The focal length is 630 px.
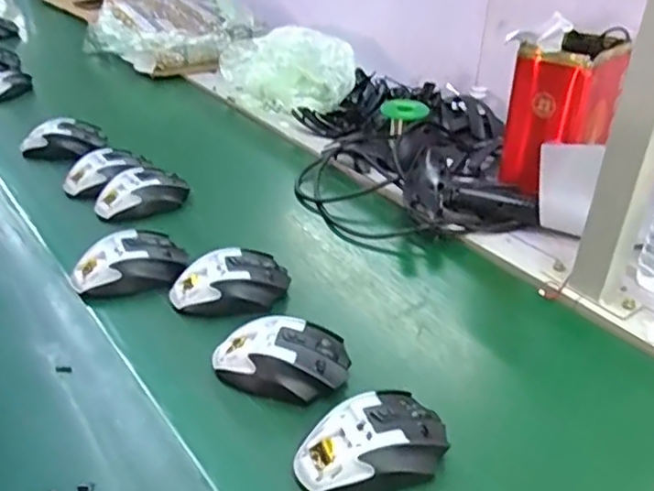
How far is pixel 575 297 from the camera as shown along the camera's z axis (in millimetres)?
650

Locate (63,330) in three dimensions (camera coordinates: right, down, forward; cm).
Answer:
(-24.6, 7.9, 59.3)

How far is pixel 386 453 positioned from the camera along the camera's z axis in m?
0.451

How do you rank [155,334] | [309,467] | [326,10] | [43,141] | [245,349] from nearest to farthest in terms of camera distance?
[309,467]
[245,349]
[155,334]
[43,141]
[326,10]

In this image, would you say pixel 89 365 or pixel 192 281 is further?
pixel 192 281

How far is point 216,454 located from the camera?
19.35 inches

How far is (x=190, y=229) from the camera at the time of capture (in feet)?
2.598

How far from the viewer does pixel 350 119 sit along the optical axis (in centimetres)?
99.5

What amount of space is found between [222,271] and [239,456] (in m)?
0.194

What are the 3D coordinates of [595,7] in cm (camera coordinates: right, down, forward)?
(35.5, -31.4, 83.9)

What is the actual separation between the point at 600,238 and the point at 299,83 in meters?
0.614

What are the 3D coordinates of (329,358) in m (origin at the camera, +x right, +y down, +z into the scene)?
(0.002, 0.096, 0.541)

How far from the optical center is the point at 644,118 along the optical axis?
54.2 cm

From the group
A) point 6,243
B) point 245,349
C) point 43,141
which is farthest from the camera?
point 43,141

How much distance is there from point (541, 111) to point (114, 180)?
1.708 ft

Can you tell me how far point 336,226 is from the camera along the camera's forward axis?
774mm

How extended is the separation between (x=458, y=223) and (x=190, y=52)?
71.6 centimetres

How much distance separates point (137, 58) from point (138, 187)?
0.535m

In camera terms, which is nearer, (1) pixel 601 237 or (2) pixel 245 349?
(2) pixel 245 349

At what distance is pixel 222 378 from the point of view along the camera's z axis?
21.73 inches

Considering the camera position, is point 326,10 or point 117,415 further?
point 326,10

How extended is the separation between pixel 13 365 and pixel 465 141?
65.0cm

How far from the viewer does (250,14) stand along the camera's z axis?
126.4 centimetres
